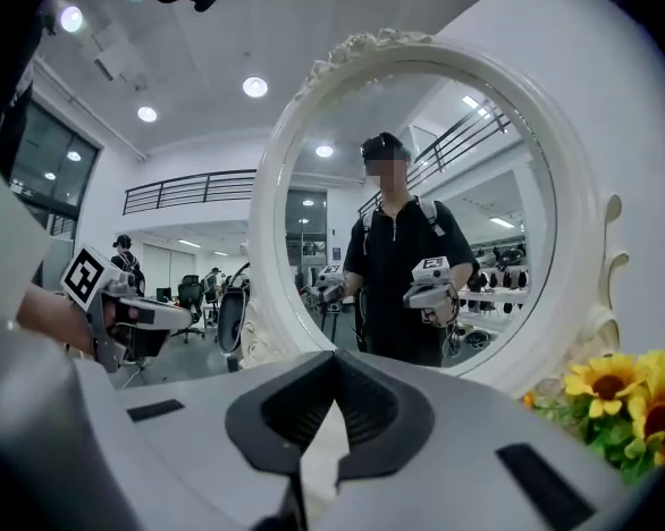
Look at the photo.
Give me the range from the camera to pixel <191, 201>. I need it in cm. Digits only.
328

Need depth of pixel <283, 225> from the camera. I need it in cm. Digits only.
36

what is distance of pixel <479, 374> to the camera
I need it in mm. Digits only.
135

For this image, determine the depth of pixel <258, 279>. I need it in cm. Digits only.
32

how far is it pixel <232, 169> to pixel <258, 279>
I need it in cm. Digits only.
459

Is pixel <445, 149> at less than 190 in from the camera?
yes

